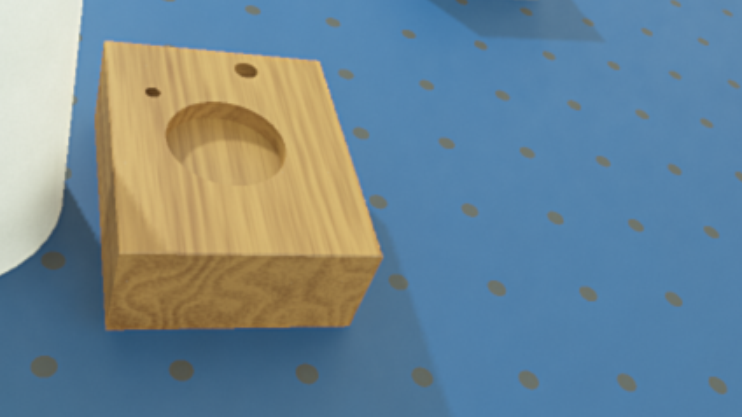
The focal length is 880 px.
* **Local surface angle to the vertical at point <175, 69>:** 90 degrees
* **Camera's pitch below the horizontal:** 42 degrees
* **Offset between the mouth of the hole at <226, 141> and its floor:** 0.7cm
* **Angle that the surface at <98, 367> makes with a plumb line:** 90 degrees
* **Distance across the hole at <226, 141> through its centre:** 3.7cm
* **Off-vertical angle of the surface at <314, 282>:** 0 degrees
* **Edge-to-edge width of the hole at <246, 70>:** 0.8cm
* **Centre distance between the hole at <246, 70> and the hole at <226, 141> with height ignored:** 3.8cm
